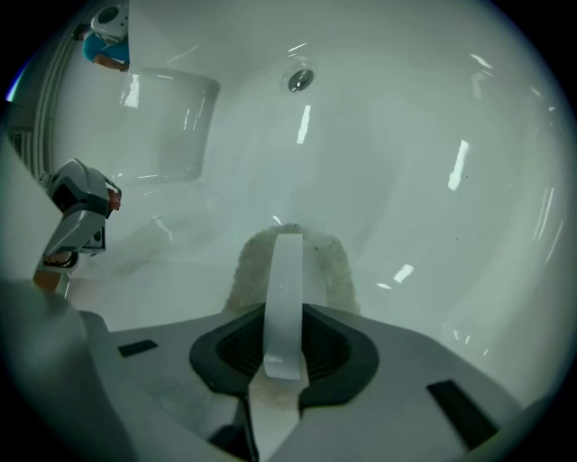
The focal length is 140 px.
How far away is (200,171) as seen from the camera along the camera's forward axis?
0.480 meters

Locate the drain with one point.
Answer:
(300,79)

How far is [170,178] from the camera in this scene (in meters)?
0.513
